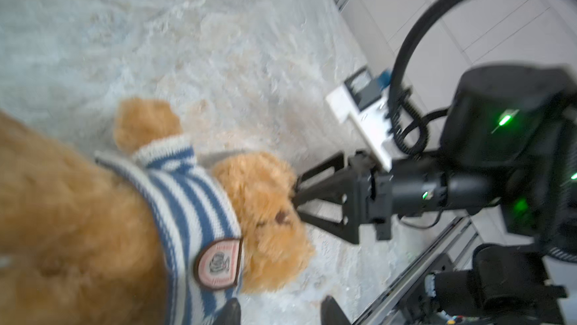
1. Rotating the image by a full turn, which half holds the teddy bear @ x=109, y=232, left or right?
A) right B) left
B)
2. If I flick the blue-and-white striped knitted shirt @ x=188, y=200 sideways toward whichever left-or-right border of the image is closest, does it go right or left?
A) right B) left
B)
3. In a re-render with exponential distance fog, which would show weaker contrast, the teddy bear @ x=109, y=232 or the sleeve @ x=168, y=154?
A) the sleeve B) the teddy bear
A)
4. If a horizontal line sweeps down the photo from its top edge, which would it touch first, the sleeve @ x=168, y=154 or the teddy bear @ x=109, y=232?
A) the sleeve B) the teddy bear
A)
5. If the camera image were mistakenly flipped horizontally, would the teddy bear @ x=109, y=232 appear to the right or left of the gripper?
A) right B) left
A)
